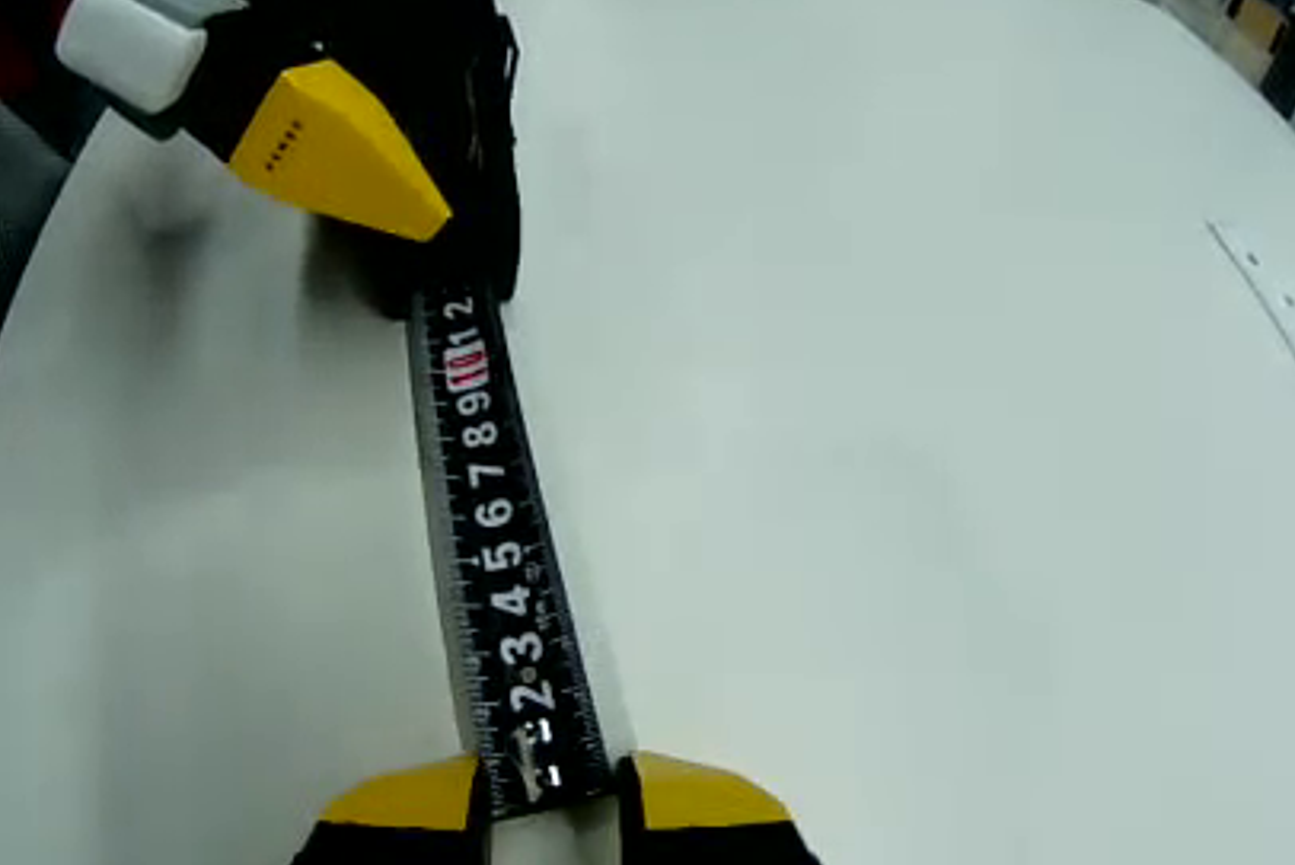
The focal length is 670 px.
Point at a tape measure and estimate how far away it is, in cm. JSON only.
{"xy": [518, 659], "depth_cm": 12.4}
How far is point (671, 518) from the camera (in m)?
0.15
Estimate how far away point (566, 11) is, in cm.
29.1
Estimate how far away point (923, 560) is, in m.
0.15
